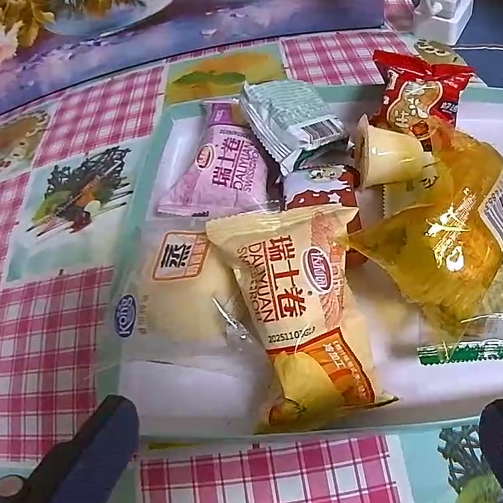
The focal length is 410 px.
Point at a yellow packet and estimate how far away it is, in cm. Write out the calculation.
Location: (288, 258)
Endpoints: (280, 213), (319, 424)
Apparent size = √((319 - 280)² + (424 - 213)²) = 215 px
True size ≈ 9.2 cm
Distance from the camera = focal length · true size / apparent size = 410 · 9.2 / 215 = 17.5 cm
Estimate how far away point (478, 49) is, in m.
0.351
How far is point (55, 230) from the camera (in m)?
0.261
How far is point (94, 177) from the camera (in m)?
0.287
